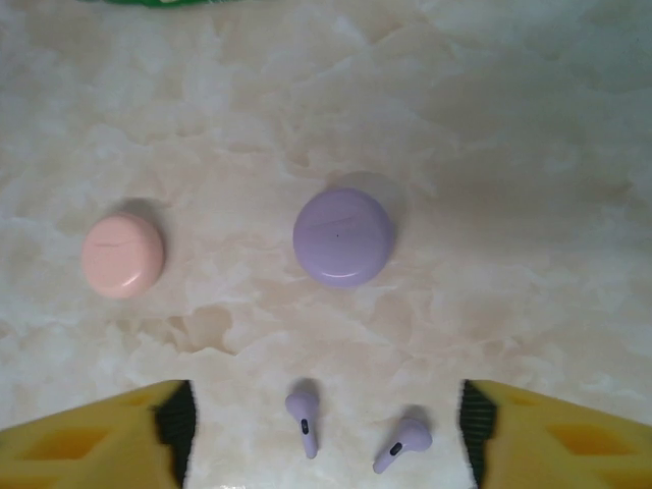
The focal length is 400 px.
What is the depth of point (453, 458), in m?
0.187
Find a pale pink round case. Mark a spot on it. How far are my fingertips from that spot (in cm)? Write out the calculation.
Where the fingertips would meet: pixel (328, 400), depth ≈ 9.3 cm
Pale pink round case: pixel (123, 245), depth ≈ 21.9 cm
Forward = object depth - fingertip depth = 21.9 - 9.3 = 12.6 cm
Right of the fingertips ≈ -11.2 cm
Down from the fingertips ≈ -3.7 cm
Total distance = sqrt(forward^2 + right^2 + down^2) = sqrt(12.6^2 + (-11.2)^2 + (-3.7)^2) = 17.3 cm
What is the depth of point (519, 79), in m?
0.196
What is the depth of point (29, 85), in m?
0.274
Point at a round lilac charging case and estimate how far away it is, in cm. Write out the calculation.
Pixel: (342, 228)
Edge pixels: (308, 202), (378, 272)
Span in pixels = sqrt((378 - 308)^2 + (272 - 202)^2) = 99 px
Physical span ≈ 4.8 cm
Distance = focal length * physical span / span in pixels = 400 * 4.8 / 99 = 19.4 cm
